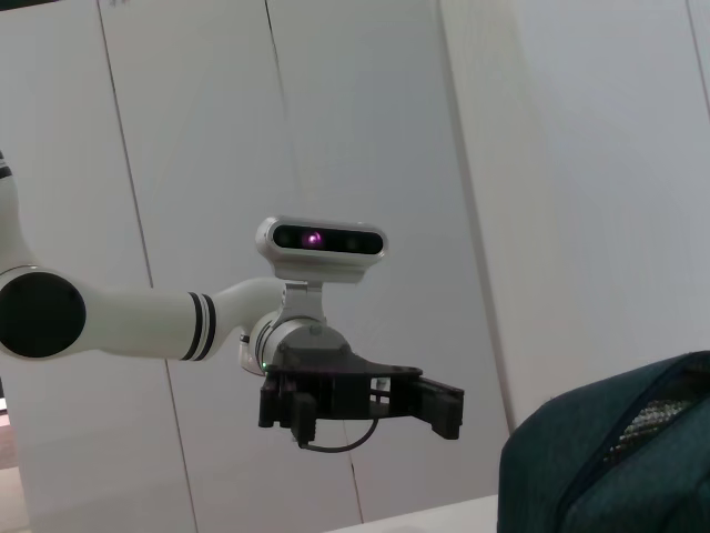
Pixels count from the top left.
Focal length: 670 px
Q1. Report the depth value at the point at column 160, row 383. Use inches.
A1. 60.7 in

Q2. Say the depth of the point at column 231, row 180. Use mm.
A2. 1532 mm

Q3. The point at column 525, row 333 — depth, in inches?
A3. 53.8 in

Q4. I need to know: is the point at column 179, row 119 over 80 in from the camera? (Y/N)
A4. N

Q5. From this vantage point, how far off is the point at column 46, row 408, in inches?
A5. 60.3 in

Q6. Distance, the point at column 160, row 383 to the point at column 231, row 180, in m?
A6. 0.491 m

